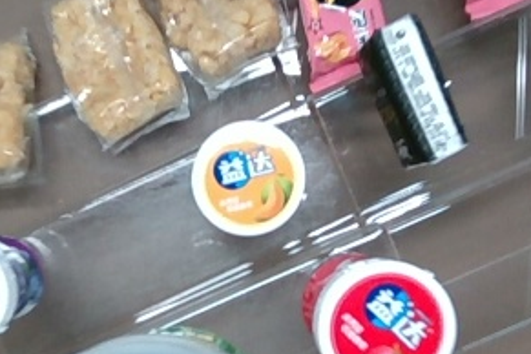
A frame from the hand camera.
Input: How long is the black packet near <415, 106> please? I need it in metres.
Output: About 0.072m, I think.
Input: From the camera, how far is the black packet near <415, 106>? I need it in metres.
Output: It's about 0.357m away.
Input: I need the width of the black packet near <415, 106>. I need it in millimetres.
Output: Just about 36mm.
